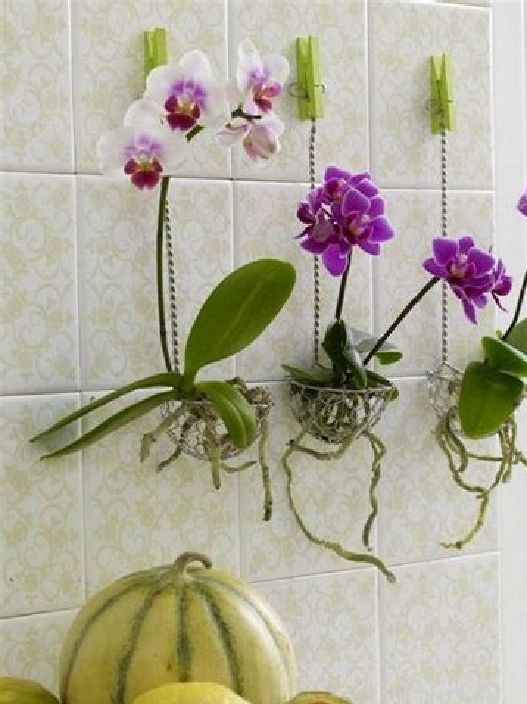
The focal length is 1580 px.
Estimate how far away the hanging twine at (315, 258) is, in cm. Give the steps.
Endpoints: (312, 120), (317, 363)
True size ≈ 22.1 cm
Size in pixels = √((317 − 312)² + (363 − 120)²) = 243 px
Depth = focal length × true size ÷ size in pixels = 1580 × 22.1 ÷ 243 = 143.7 cm
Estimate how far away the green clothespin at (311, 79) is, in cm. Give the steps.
Endpoints: (309, 35), (309, 121)
True size ≈ 7.7 cm
Size in pixels = 121 − 35 = 86 px
Depth = focal length × true size ÷ size in pixels = 1580 × 7.7 ÷ 86 = 141.5 cm
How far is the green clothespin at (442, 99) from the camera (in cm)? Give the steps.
Endpoints: (439, 55), (442, 134)
True size ≈ 7.6 cm
Size in pixels = √((442 − 439)² + (134 − 55)²) = 79 px
Depth = focal length × true size ÷ size in pixels = 1580 × 7.6 ÷ 79 = 152.0 cm
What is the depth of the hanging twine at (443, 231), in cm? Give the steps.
Endpoints: (445, 130), (443, 366)
True size ≈ 22.8 cm
Size in pixels = √((445 − 443)² + (366 − 130)²) = 236 px
Depth = focal length × true size ÷ size in pixels = 1580 × 22.8 ÷ 236 = 152.6 cm
